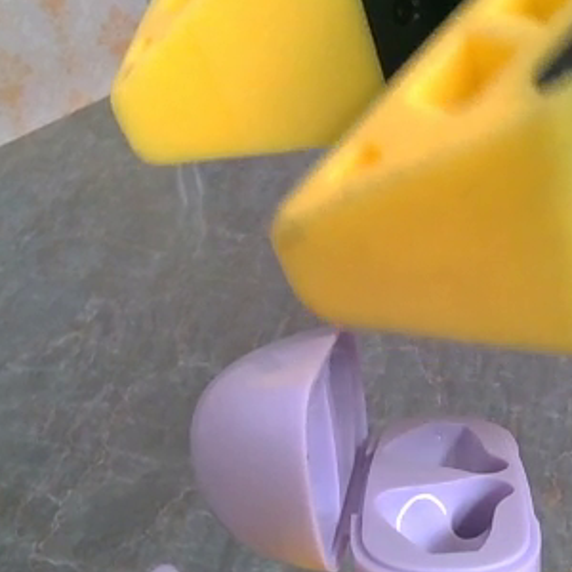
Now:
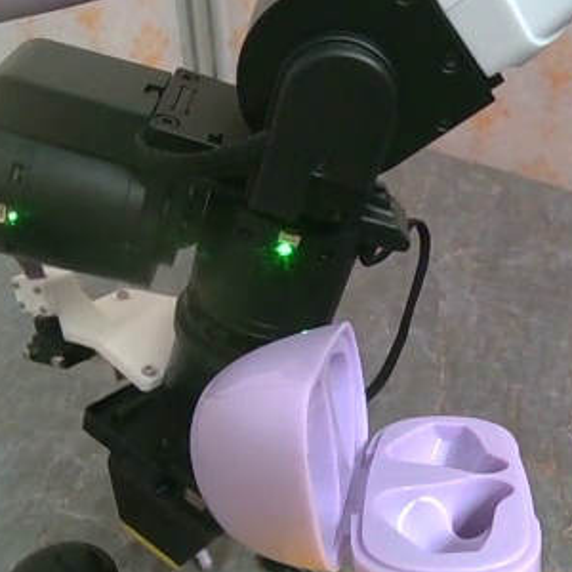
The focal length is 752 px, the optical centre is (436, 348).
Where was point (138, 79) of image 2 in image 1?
moved
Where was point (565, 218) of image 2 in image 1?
hidden
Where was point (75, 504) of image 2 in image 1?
[51, 548]
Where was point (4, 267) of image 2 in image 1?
out of view
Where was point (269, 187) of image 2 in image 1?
moved
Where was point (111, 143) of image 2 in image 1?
moved
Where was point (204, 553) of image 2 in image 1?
out of view
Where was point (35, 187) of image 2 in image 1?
moved
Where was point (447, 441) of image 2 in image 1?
moved
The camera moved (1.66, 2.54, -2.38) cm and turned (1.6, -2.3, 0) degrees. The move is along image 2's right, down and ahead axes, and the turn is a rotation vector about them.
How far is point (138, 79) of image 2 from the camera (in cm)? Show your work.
In image 1: it moved, so can't triangulate
Estimated depth ~ 24.0 cm
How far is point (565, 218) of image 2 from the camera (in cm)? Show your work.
In image 1: hidden, so can't triangulate
Estimated depth ~ 66.6 cm
